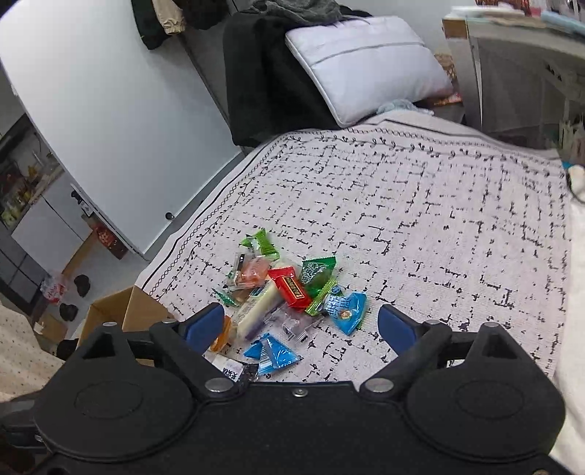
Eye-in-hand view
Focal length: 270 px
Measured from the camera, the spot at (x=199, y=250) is 0.504 metres away.
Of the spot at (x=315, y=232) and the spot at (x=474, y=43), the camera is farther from the spot at (x=474, y=43).
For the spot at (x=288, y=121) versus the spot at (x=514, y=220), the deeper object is the spot at (x=288, y=121).
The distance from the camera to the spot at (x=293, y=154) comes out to 0.581 metres.
